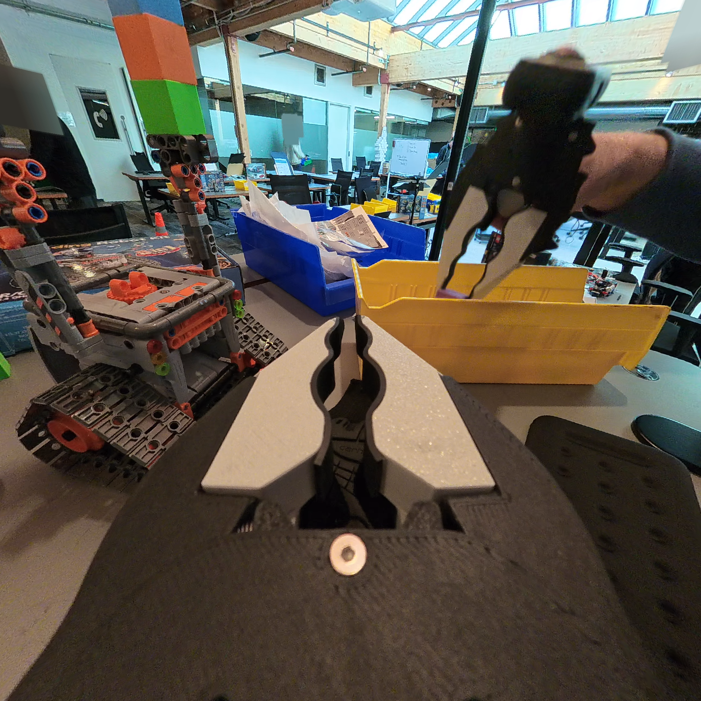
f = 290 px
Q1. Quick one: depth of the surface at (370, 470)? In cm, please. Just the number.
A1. 7.5

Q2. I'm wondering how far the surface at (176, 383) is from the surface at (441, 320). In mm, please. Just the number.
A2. 211

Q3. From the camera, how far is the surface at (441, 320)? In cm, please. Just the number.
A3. 26.0

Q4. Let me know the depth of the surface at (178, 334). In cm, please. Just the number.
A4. 18.5

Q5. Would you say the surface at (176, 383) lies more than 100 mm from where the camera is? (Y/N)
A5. Y.

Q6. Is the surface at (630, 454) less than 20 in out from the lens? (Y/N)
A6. Y.

